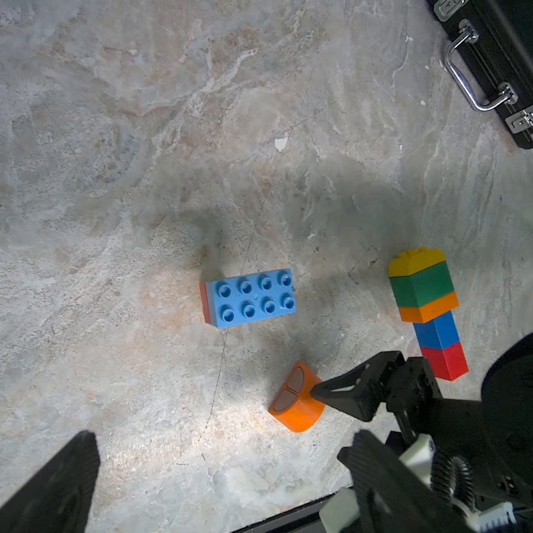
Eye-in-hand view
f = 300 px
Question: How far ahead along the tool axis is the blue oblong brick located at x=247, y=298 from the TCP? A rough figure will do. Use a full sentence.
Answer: Along the tool axis, the blue oblong brick located at x=247, y=298 sits beyond the tool tip by 12 cm.

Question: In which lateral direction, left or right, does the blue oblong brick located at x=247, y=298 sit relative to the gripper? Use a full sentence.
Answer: To center on the blue oblong brick located at x=247, y=298, the arm must translate right.

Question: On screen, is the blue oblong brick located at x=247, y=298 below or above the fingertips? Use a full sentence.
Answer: The blue oblong brick located at x=247, y=298 appears above the fingertips in the frame.

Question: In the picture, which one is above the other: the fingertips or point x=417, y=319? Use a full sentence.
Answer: Point x=417, y=319 appears above the fingertips in the picture.

